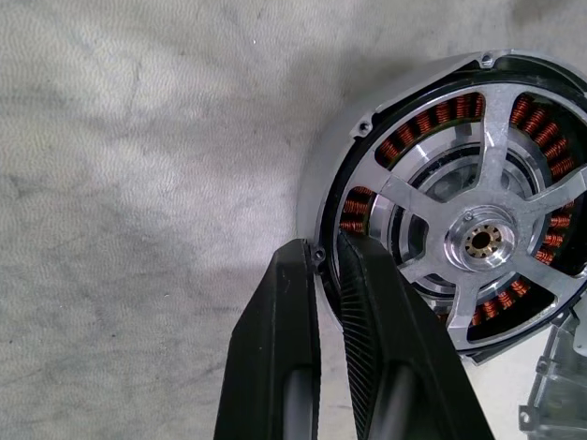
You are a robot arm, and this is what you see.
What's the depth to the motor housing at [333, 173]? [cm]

9.7 centimeters

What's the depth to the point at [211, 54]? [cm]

11.1 centimeters

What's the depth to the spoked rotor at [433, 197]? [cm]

10.5 centimeters

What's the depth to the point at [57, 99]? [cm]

10.0 centimeters

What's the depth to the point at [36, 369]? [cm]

11.7 centimeters

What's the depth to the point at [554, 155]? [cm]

10.6 centimeters

